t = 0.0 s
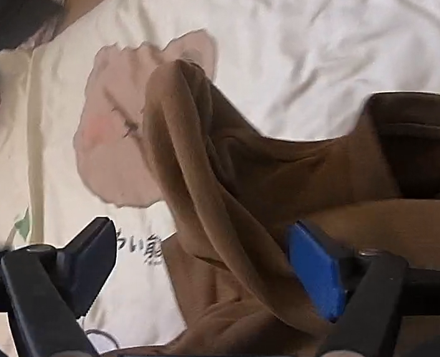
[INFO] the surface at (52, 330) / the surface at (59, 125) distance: 20.2 in
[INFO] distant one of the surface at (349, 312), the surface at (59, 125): the surface at (59, 125)
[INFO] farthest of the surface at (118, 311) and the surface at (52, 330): the surface at (118, 311)
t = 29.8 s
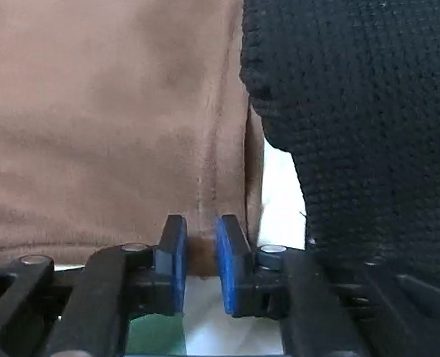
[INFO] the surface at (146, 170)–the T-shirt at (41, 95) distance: 2.7 in
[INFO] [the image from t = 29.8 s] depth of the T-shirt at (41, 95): 7.9 in
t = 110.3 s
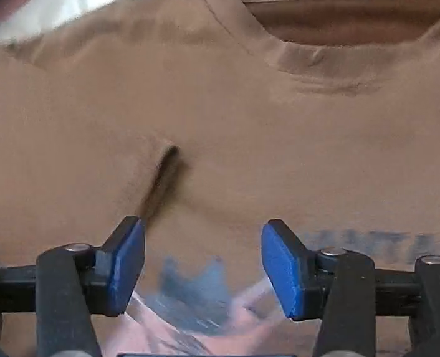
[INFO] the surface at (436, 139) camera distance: 8.5 in
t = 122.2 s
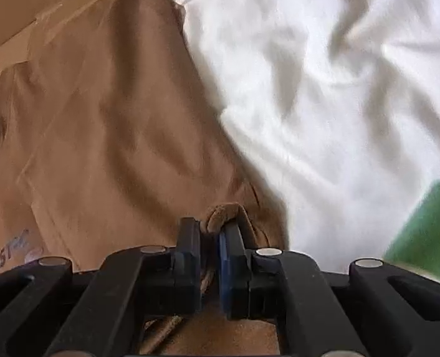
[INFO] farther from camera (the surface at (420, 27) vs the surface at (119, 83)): the surface at (119, 83)
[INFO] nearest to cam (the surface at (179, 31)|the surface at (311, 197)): the surface at (311, 197)
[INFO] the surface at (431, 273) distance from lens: 6.5 in
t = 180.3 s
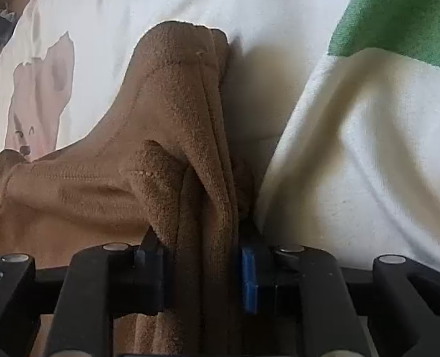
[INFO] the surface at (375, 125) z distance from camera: 4.6 in
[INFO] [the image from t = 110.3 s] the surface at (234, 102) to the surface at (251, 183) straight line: 2.1 in
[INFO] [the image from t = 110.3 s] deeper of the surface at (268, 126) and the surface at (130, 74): the surface at (130, 74)
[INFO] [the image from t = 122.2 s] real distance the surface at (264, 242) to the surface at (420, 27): 4.9 in
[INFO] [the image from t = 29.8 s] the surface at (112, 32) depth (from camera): 8.6 in
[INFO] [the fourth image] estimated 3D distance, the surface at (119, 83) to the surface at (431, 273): 9.2 in
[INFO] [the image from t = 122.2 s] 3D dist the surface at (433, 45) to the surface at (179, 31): 6.7 in
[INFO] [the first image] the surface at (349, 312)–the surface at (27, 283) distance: 2.3 in
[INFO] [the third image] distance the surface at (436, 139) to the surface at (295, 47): 3.8 in
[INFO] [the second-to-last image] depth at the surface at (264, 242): 8.5 in
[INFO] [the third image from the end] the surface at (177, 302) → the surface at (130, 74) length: 6.0 in
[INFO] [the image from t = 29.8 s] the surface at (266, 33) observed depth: 3.6 in
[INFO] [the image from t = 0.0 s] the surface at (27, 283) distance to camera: 3.2 in
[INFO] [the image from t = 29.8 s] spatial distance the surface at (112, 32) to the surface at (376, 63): 6.4 in
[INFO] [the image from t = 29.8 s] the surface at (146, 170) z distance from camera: 7.0 in
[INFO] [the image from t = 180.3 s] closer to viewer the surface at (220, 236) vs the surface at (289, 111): the surface at (220, 236)
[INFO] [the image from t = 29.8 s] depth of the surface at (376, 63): 3.4 in
